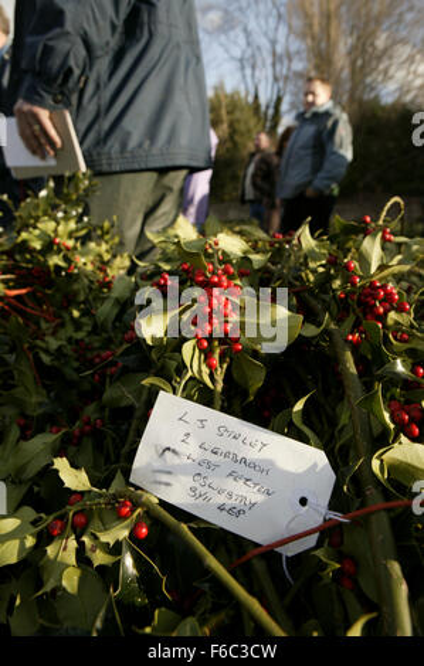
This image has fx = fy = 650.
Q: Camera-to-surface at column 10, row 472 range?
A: Looks like 0.96 m.
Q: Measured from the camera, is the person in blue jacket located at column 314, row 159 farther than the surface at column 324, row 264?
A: Yes.
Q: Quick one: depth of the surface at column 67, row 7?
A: The surface at column 67, row 7 sits about 1.66 m away.
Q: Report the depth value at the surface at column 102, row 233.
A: Roughly 1.73 m from the viewpoint.
